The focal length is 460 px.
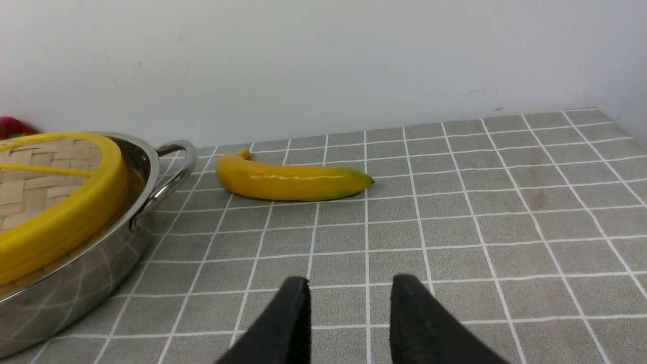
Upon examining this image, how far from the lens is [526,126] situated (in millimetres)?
515

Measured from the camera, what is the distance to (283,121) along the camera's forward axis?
22.13 inches

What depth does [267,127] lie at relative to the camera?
569mm

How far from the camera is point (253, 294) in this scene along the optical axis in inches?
14.57

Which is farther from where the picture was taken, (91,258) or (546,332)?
(91,258)

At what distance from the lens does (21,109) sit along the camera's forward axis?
0.562 meters

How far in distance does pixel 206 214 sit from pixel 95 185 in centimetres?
12.4

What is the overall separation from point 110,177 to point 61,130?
0.263m

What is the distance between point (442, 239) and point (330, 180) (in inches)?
4.85

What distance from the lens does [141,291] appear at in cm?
39.2

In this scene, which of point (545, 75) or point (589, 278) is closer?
point (589, 278)

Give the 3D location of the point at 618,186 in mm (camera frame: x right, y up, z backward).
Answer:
(253, 3, -408)

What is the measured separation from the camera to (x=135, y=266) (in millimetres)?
419

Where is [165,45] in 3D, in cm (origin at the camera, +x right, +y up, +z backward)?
(-18.5, 16.0, -50.9)

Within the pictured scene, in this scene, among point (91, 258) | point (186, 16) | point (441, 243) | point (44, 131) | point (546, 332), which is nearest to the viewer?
point (546, 332)

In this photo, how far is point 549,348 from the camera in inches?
11.30

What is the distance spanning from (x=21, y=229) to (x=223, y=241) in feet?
0.530

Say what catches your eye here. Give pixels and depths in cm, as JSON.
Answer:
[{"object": "pot", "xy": [75, 288], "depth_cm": 33.4}]
